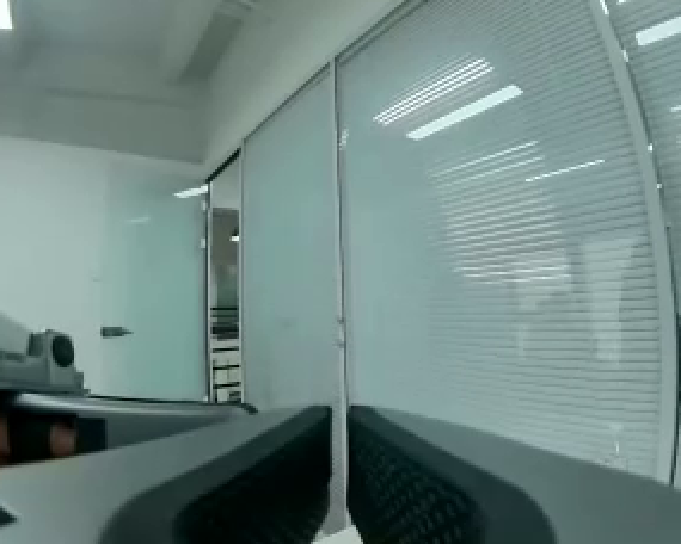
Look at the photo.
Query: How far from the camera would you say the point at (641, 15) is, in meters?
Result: Approximately 0.616 meters.
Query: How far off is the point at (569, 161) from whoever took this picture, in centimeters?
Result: Approximately 81.2 centimeters.
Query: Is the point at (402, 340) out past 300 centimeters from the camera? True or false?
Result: False.
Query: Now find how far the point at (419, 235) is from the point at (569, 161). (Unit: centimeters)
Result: Approximately 54.7 centimeters.
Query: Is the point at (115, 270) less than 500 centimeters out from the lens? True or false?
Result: True.
